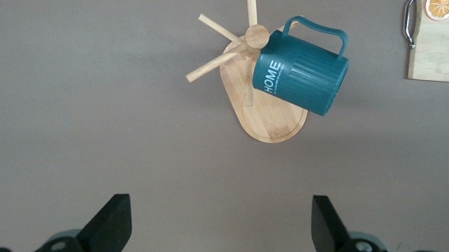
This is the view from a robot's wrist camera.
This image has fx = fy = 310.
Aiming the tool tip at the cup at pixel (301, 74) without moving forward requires 8.0 cm to the right and 7.2 cm up.
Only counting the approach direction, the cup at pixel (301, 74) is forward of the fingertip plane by 19.5 cm.
